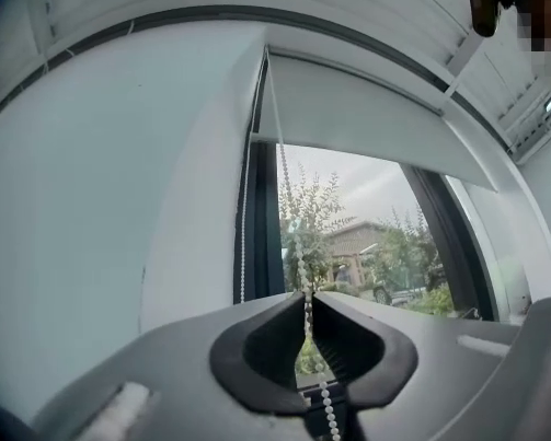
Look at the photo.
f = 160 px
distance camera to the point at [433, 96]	78.0 cm
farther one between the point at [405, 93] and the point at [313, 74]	the point at [405, 93]
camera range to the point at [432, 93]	76.4 cm
